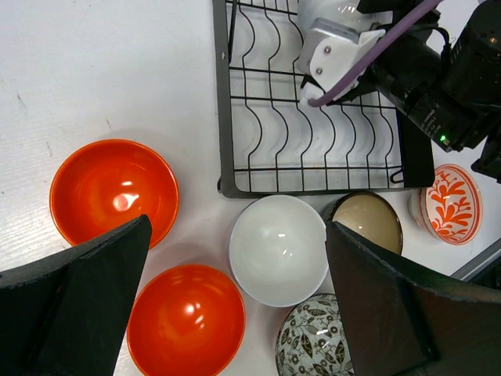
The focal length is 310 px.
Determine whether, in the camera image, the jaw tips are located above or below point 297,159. Below
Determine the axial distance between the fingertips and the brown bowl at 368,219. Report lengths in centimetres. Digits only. 15.2
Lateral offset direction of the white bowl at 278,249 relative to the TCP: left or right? right
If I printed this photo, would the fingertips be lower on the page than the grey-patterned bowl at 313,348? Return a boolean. False
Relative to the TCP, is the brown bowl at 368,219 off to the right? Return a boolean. True
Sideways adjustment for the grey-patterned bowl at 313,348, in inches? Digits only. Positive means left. -3.4
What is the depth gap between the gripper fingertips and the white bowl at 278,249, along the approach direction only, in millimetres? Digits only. 109
